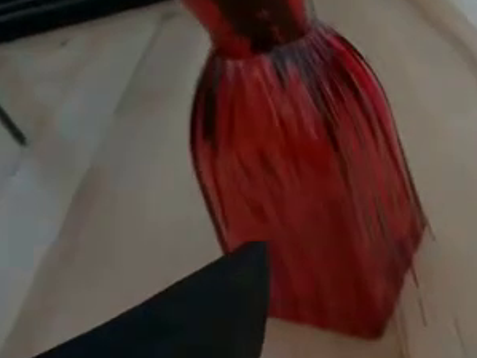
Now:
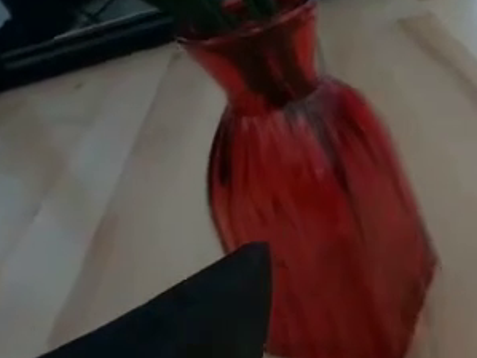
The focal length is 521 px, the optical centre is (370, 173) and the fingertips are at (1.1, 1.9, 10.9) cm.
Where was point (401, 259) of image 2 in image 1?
[389, 221]
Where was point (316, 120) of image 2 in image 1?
[305, 67]
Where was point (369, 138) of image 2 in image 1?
[360, 90]
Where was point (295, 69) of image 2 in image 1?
[284, 11]
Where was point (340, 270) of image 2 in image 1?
[326, 226]
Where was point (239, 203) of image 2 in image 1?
[223, 155]
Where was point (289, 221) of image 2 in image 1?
[276, 178]
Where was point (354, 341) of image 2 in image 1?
[339, 301]
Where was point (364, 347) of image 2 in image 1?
[348, 308]
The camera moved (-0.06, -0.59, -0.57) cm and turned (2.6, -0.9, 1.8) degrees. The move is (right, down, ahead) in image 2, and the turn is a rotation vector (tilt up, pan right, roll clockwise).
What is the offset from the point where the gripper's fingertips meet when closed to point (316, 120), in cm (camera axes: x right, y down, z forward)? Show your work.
In image 1: (305, 67)
Lens distortion: small
Corrected for the turn = (305, 67) rotated by (-2.6, 0.9, -1.8) degrees = (311, 94)
Shift in y = 94 − 120 = -26 px
Pixels from centre = 94 − 173 = -79 px
Depth = (focal length × move down − pixels from centre × move ahead) / shift = (521 × (-0.59) − (-79) × (-0.57)) / (-26) = (-307.39 − 45.03) / (-26) = -352.42 / (-26) = 13.6 cm
Right of the camera = (x − centre x) × depth / focal length = (316 − 370) × 13.6 / 521 = -1.4 cm
Down from the camera = (y − centre y) × depth / focal length = (120 − 173) × 13.6 / 521 = -1.4 cm
Offset = (right, down, depth) − fingertips = (-1.4, -1.4, 13.6) − (1.1, 1.9, 10.9) = (-2.5, -3.3, 2.7) cm
Between the fingers? no
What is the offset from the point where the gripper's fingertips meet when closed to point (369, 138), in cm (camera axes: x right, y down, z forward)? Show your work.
In image 1: (360, 90)
Lens distortion: small
Corrected for the turn = (360, 90) rotated by (-2.6, 0.9, -1.8) degrees = (366, 114)
Shift in y = 114 − 138 = -24 px
Pixels from centre = 114 − 173 = -59 px
Depth = (focal length × move down − pixels from centre × move ahead) / shift = (521 × (-0.59) − (-59) × (-0.57)) / (-24) = (-307.39 − 33.63) / (-24) = -341.02 / (-24) = 14.2 cm
Right of the camera = (x − centre x) × depth / focal length = (369 − 370) × 14.2 / 521 = 0.0 cm
Down from the camera = (y − centre y) × depth / focal length = (138 − 173) × 14.2 / 521 = -1.0 cm
Offset = (right, down, depth) − fingertips = (0.0, -1.0, 14.2) − (1.1, 1.9, 10.9) = (-1.1, -2.9, 3.3) cm
Between the fingers? no
